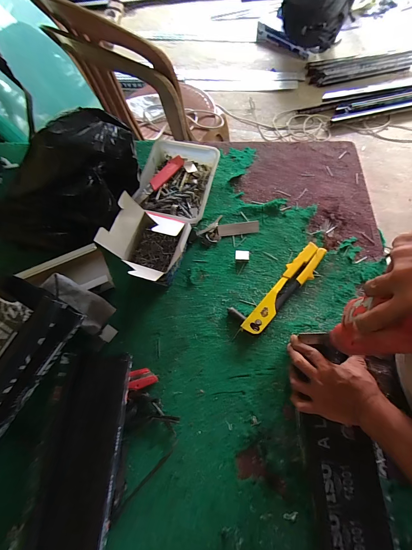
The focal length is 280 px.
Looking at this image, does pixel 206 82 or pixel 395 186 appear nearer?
pixel 395 186

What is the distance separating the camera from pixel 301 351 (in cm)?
48.9

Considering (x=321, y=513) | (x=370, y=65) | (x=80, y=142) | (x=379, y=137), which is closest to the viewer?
(x=321, y=513)

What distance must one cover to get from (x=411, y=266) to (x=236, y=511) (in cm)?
45.4

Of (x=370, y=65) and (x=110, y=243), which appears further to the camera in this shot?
(x=370, y=65)

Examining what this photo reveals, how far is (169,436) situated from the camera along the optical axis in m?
0.494

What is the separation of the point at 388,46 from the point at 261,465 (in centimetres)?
286.2

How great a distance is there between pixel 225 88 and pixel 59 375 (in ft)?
6.451

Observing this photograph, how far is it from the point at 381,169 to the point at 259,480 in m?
1.666

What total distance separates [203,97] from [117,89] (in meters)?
0.452

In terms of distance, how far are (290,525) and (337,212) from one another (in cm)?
61.0

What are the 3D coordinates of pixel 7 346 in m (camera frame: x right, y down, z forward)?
(-0.296, 0.106, 0.417)

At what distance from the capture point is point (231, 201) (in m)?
0.686

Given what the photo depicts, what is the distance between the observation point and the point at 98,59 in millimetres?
673

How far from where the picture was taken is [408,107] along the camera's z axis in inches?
66.24

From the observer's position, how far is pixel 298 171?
0.724m

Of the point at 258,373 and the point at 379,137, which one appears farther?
the point at 379,137

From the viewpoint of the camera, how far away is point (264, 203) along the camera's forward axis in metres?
0.676

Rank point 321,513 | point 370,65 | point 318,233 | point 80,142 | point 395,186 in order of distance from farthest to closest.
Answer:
1. point 370,65
2. point 395,186
3. point 318,233
4. point 80,142
5. point 321,513

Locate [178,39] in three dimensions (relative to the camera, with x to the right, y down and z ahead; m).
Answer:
(-0.198, -1.721, 2.043)

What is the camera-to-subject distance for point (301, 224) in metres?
0.651

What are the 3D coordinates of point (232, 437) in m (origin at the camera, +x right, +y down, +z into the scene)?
(0.047, 0.285, 0.491)

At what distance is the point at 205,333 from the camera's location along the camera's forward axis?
0.565 metres
